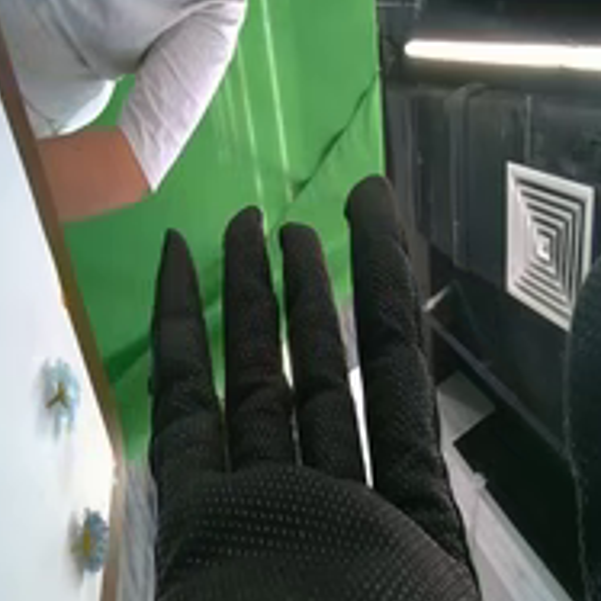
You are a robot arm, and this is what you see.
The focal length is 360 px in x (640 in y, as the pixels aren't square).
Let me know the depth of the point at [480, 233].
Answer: The depth of the point at [480, 233] is 2.404m.
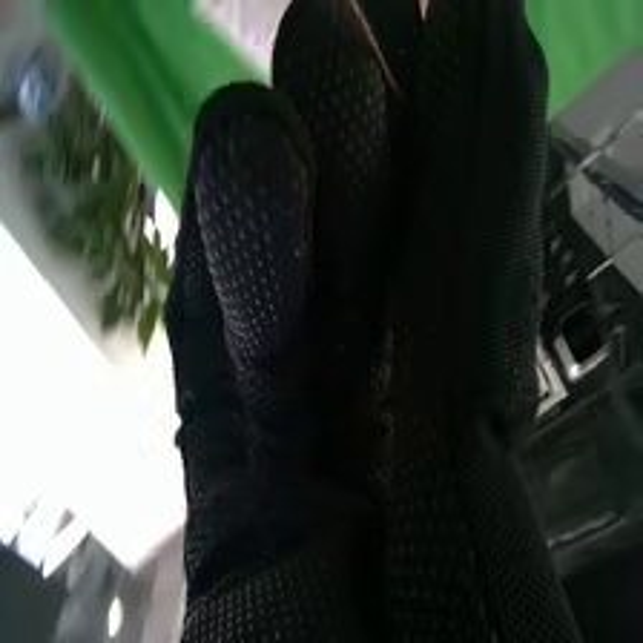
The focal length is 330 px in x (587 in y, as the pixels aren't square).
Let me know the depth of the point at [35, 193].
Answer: The depth of the point at [35, 193] is 2.112m.
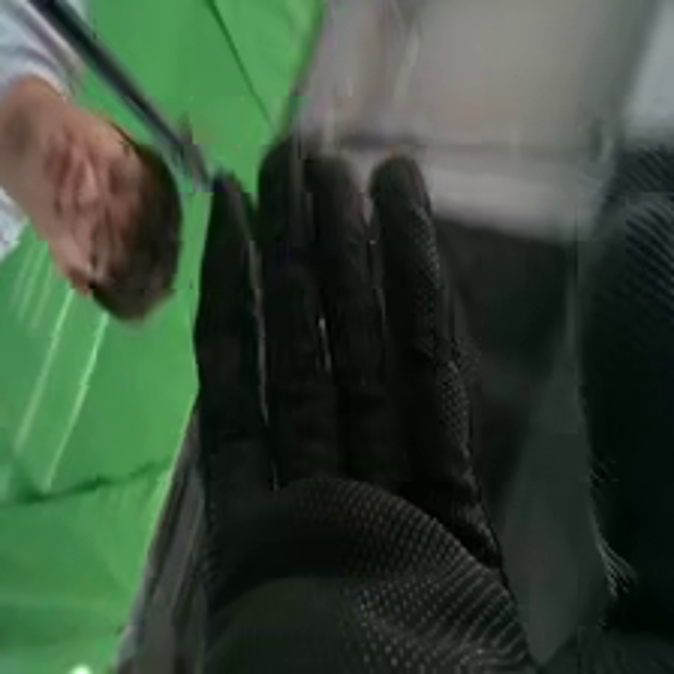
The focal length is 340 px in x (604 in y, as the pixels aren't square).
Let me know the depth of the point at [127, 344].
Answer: The depth of the point at [127, 344] is 1.300m.
